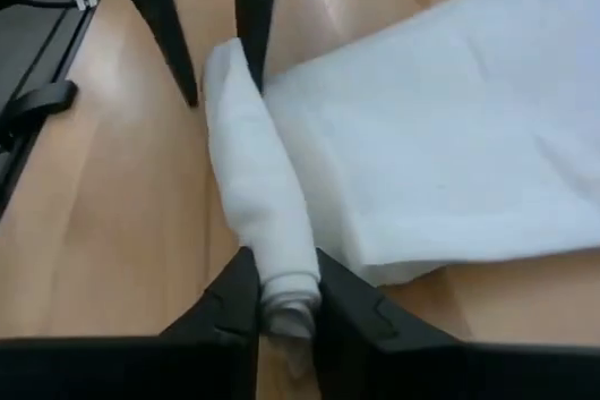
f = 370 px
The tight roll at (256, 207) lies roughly 2 centimeters from the fingertips.
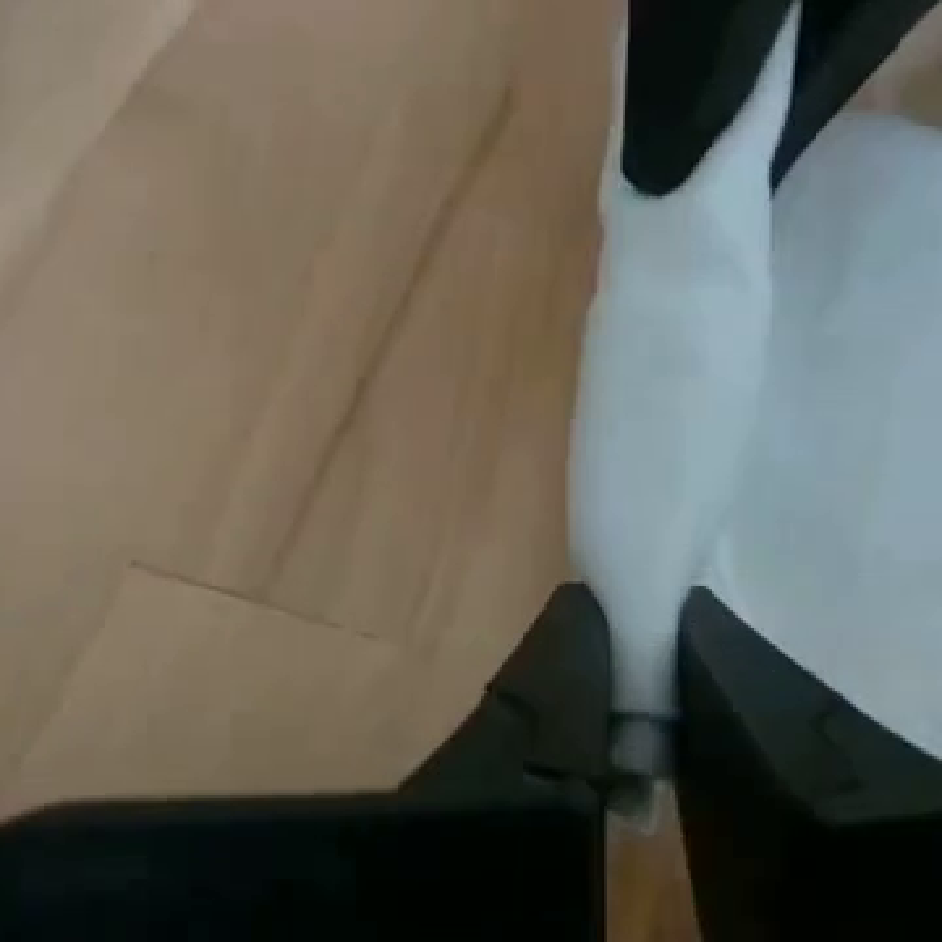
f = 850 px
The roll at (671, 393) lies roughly 3 centimeters from the fingertips.
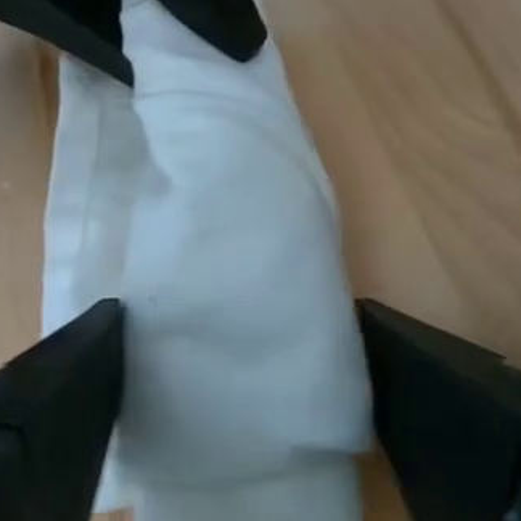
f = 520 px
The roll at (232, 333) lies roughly 1 centimeter from the fingertips.
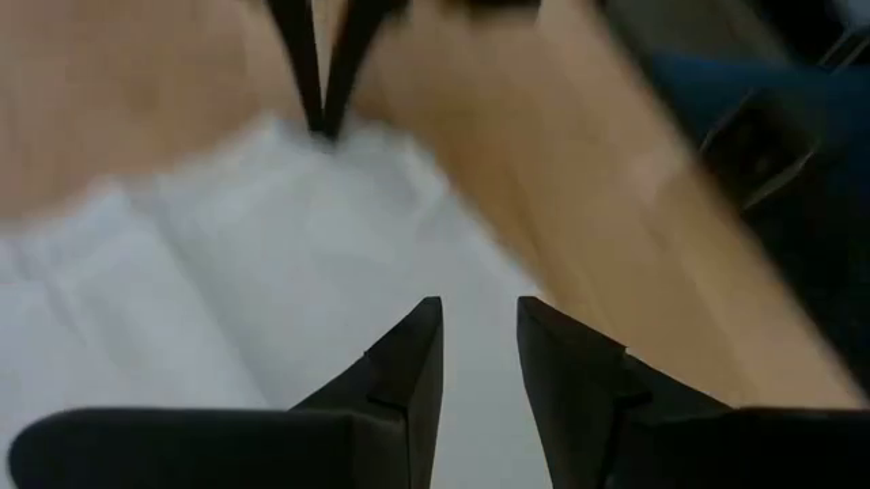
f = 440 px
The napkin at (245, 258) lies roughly 13 centimeters from the fingertips.
